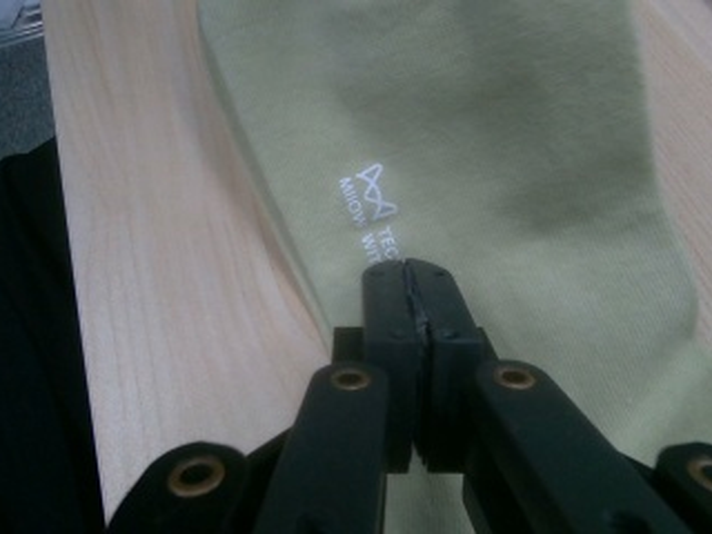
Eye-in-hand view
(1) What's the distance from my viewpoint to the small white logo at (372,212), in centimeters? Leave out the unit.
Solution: 10.6
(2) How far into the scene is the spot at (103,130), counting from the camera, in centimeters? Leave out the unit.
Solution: 14.5
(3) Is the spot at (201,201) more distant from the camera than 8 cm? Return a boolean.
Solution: True
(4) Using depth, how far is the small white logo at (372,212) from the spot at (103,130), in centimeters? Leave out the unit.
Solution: 9.3
